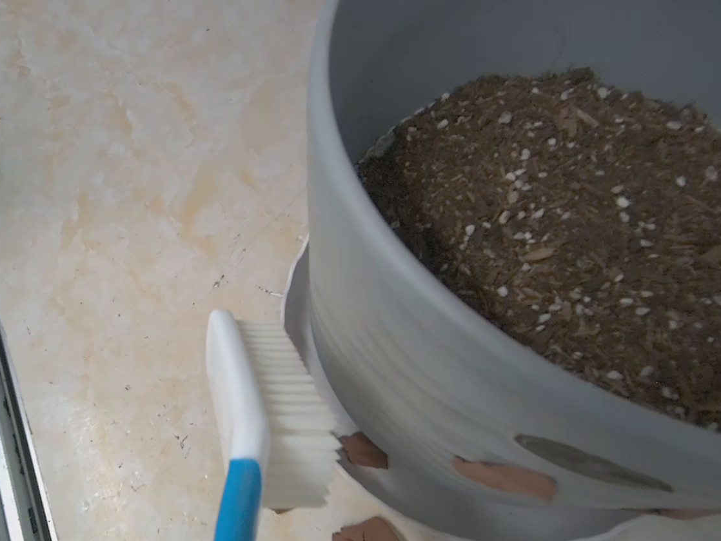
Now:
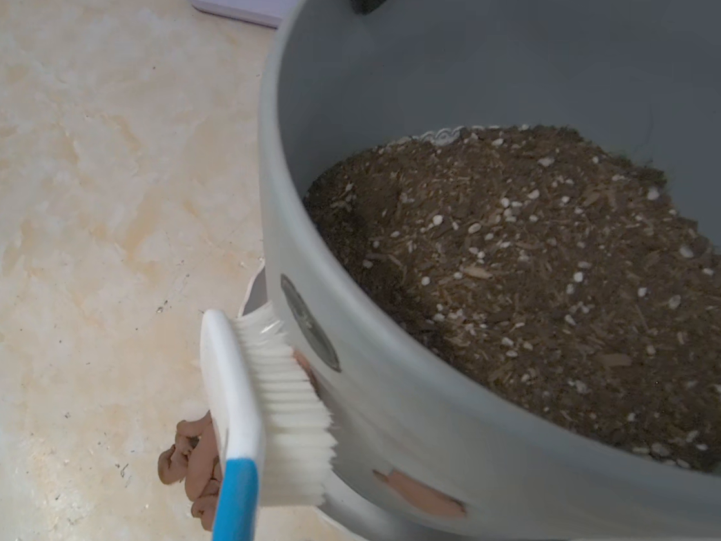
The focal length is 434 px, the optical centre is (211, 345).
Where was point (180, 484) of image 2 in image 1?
hidden
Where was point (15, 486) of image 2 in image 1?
[80, 453]
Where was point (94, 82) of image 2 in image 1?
[145, 47]
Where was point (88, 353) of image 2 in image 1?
[147, 327]
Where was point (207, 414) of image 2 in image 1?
hidden
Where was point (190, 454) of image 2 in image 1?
hidden
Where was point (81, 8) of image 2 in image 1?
out of view
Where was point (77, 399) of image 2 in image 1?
[136, 372]
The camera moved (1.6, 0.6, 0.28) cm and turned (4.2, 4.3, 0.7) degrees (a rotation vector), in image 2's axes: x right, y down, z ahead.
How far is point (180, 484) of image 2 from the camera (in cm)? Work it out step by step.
Same point in image 1: hidden, so can't triangulate
Depth by eye ≈ 25.2 cm
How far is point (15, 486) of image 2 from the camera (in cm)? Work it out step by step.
Same point in image 1: (80, 453)
Lens distortion: small, but non-square pixels can throw off triangulation
Depth by eye ≈ 26.8 cm
